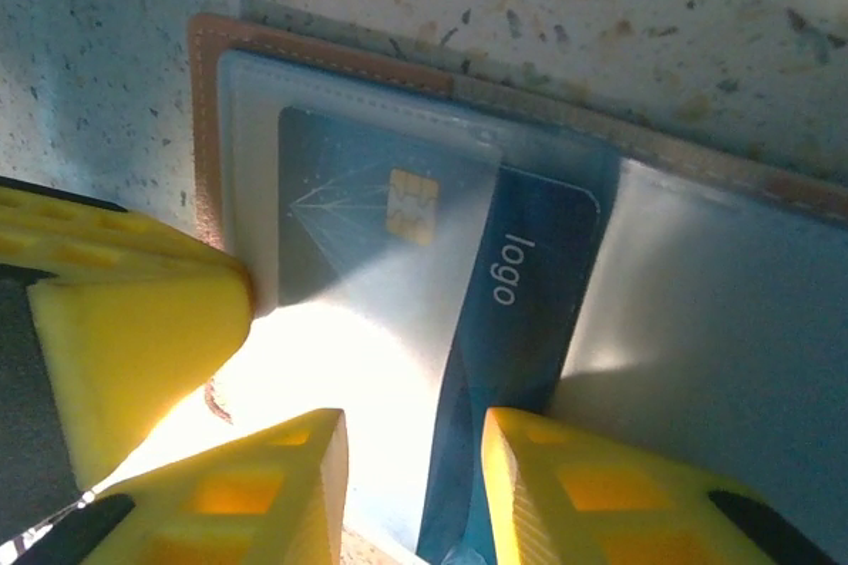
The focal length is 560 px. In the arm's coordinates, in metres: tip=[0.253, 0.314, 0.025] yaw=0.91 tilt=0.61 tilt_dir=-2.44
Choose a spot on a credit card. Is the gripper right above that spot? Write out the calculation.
Credit card: at (538, 248)
Going straight down, the gripper lands at: (444, 409)
Gap right in the image ≈ 0.016 m
Gap up in the image ≈ 0.034 m
Image right, in the arm's axes = (cos(yaw), sin(yaw)) = (cos(0.91), sin(0.91)) = (0.614, 0.790)
Image up, in the arm's axes = (-sin(yaw), cos(yaw)) = (-0.790, 0.614)
Move = gap right × image right + gap up × image up = 0.016 × (0.614, 0.790) + 0.034 × (-0.790, 0.614) = (-0.017, 0.034) m
Target = tip + move = (0.253, 0.314) + (-0.017, 0.034) = (0.236, 0.348) m
Distance to move = √((-0.017)² + 0.034²) = 0.038 m
Lined up (within 0.02 m)? 0.038 ≥ 0.02, so no
